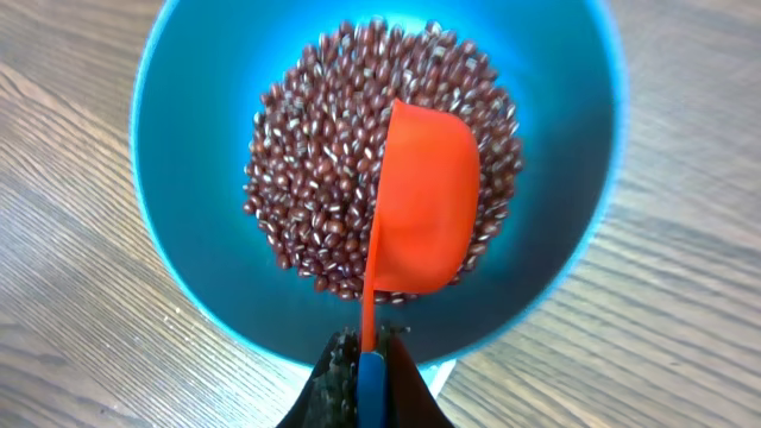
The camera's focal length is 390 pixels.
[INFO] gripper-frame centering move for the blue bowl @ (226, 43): Left: 0.066 m and up: 0.069 m
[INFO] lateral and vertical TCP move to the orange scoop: Right: 0.014 m and up: 0.028 m
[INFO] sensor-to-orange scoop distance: 0.109 m
